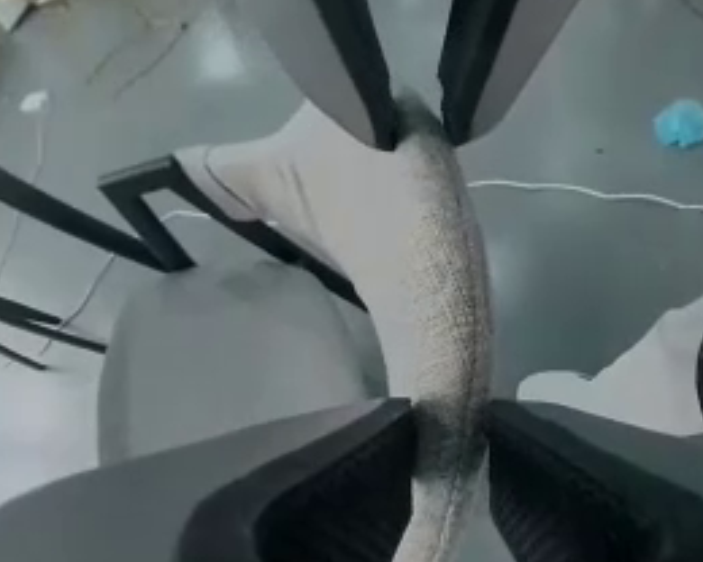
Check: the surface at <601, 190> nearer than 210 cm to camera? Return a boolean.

True

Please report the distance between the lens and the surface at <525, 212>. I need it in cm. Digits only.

99

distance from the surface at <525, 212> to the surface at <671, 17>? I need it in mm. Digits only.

1133

